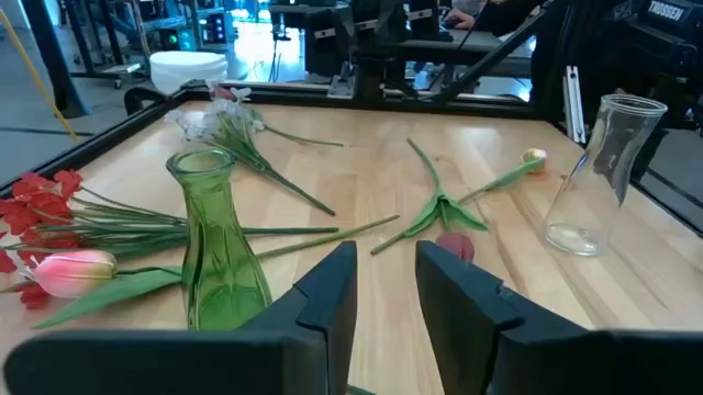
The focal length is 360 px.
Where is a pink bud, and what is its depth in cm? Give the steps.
Position in the image: (71, 273)
Edge pixels: (75, 251), (75, 297)
Apparent size = 297 − 251 = 46 px
Real size ≈ 3.3 cm
Depth = focal length × real size ÷ apparent size = 360 × 3.3 ÷ 46 = 25.8 cm
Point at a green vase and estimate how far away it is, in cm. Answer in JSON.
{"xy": [225, 285], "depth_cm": 22.8}
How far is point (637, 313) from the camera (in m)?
0.282
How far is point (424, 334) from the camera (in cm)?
25.3
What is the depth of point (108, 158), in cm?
47.0
